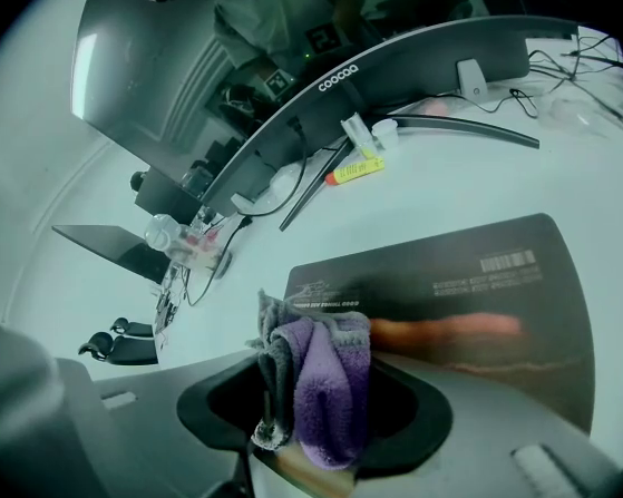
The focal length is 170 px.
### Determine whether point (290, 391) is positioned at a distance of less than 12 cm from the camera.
yep

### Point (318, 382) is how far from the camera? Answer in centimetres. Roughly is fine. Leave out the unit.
6

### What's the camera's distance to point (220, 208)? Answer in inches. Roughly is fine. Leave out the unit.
19

